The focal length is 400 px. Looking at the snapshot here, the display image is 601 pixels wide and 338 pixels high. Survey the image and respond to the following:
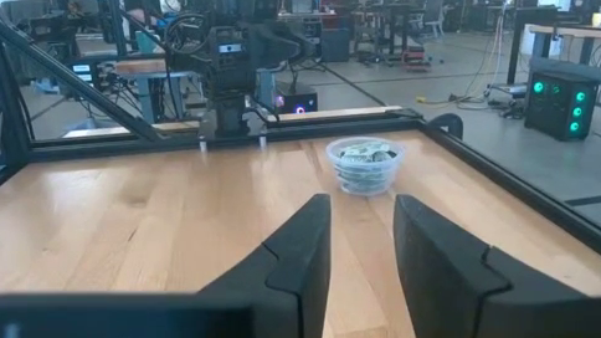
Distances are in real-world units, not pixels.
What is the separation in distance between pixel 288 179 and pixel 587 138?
378.2cm

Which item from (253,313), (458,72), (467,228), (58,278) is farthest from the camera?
(458,72)

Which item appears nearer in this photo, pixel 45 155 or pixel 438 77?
pixel 45 155

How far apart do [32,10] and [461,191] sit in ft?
7.366

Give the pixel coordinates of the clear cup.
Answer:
[365, 165]

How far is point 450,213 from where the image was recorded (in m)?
0.487

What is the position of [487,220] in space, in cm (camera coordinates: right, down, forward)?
(22.2, 6.1, 46.7)

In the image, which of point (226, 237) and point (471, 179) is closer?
point (226, 237)

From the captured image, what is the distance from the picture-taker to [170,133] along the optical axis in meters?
0.776

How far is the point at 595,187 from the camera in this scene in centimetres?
254.2

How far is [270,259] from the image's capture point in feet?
0.231

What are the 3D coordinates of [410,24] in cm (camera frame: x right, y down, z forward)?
(139.7, -183.8, 497.7)

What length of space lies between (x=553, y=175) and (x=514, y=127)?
3.762 ft

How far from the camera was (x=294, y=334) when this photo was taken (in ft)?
0.187

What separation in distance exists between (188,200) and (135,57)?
1785 mm

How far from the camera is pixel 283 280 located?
0.063 metres

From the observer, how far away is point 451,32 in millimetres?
5029

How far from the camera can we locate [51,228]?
0.504m
